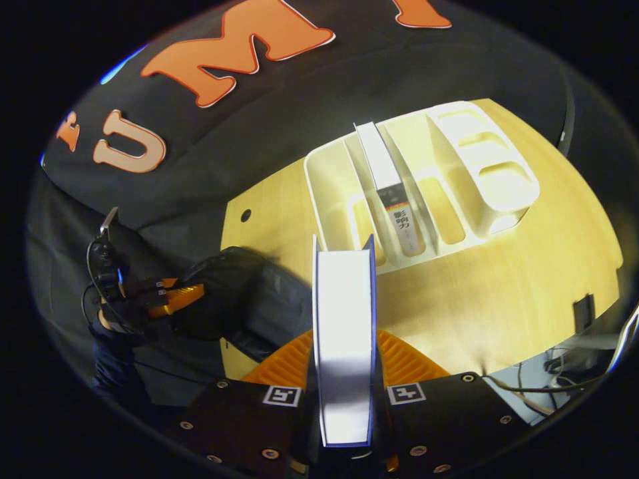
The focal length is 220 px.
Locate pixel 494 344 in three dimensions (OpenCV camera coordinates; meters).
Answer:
(0.300, 0.209, 0.231)

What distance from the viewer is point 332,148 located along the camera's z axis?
0.366 meters

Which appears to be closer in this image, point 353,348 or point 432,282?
point 353,348

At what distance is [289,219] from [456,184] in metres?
0.455

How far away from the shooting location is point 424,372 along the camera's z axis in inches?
2.91

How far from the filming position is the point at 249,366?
52.0 cm

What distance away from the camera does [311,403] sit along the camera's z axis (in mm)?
61

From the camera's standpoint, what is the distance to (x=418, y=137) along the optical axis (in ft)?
1.102

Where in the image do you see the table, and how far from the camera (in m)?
[496,299], 0.264 m

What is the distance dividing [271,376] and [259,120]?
1.999 ft

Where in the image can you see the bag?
(243, 286)

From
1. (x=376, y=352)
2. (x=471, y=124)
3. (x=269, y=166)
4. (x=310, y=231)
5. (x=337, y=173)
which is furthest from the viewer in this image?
(x=269, y=166)

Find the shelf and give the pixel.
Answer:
(423,186)

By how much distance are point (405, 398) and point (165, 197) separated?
0.985 m

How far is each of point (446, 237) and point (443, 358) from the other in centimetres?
26.5

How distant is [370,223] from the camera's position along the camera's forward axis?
46.9 cm

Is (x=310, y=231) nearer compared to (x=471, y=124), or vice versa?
(x=471, y=124)

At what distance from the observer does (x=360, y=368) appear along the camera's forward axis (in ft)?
0.328

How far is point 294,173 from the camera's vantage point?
69.9 cm

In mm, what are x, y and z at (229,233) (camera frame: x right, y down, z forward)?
(-354, -30, 792)

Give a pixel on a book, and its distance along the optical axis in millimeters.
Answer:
(343, 332), 110 millimeters
